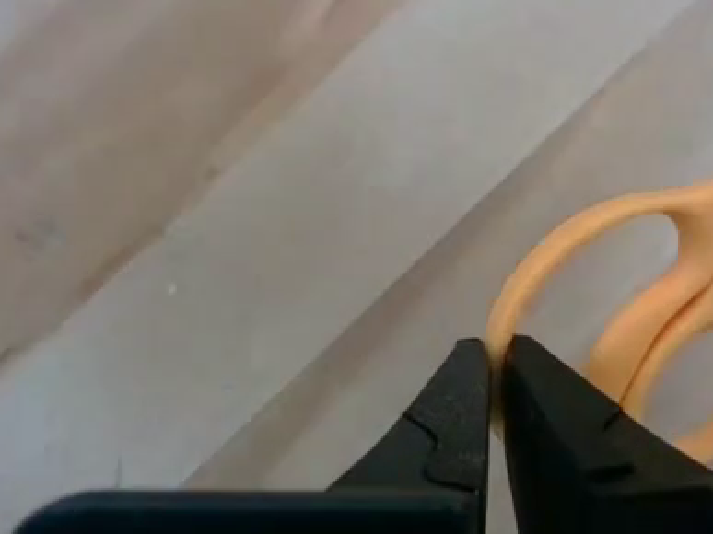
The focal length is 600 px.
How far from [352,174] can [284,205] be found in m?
0.017

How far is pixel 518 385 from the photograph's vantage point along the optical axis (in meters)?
0.083

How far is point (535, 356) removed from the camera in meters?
0.094

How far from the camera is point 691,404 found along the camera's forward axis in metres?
0.157

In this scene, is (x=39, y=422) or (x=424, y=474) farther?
(x=39, y=422)

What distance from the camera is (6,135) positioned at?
0.129m

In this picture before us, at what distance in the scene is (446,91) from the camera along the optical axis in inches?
5.23

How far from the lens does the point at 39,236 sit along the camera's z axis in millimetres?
134

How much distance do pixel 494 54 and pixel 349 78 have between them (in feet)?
0.110

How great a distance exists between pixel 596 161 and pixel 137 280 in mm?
110

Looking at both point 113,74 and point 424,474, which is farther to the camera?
point 113,74

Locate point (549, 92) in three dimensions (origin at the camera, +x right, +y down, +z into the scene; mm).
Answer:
(45, -41, 135)

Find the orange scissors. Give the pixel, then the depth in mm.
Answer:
(677, 306), 108 mm

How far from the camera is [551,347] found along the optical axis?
0.148 meters

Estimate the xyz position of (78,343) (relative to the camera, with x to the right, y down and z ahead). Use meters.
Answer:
(-0.061, 0.017, 0.140)

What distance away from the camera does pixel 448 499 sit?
1.40 inches

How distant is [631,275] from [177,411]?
11.6 cm
